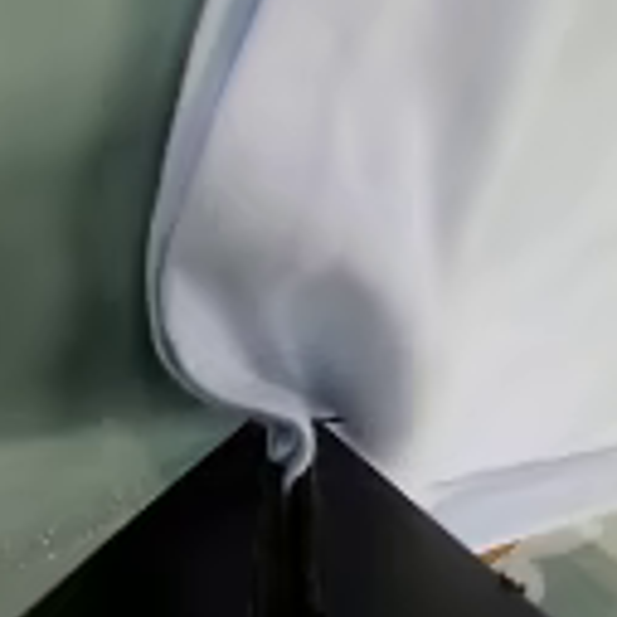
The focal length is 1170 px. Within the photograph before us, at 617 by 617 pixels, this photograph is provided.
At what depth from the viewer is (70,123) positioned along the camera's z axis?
11.2 centimetres

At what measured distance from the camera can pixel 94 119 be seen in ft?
0.37

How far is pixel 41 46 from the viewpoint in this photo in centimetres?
10.5

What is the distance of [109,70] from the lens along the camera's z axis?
0.363 ft

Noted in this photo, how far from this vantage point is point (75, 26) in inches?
4.17

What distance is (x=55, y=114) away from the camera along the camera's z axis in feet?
0.36

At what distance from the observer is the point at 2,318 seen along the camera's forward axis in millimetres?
122

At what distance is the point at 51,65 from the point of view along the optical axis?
10.7cm

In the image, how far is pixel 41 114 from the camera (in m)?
0.11
